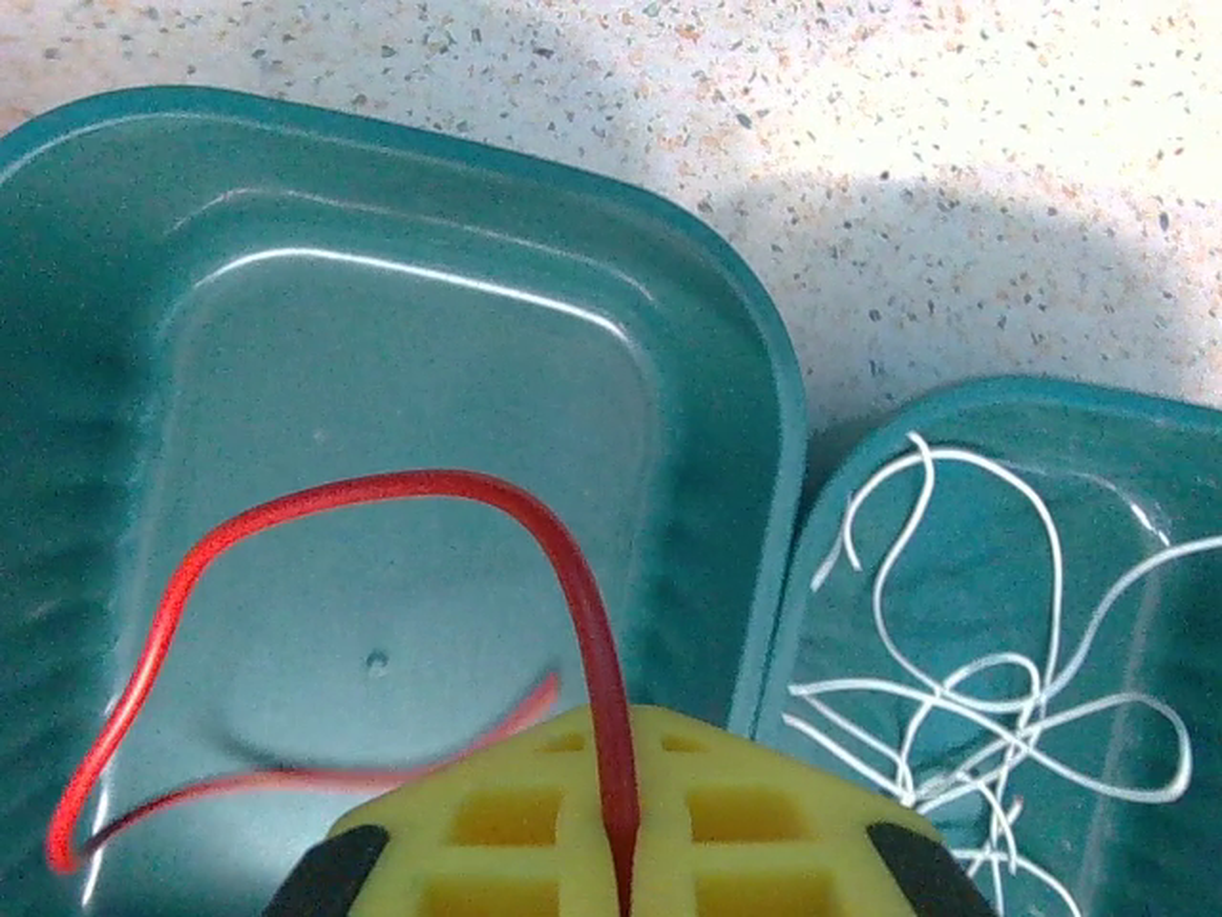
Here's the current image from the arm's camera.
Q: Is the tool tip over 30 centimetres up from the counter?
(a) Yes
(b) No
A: b
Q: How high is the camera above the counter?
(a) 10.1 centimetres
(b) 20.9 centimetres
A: b
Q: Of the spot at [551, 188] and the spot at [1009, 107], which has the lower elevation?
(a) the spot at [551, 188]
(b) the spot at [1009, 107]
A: b
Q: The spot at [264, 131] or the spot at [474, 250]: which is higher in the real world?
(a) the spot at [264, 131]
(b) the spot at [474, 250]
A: a
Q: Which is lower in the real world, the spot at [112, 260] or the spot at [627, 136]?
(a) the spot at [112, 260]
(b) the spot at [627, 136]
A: b
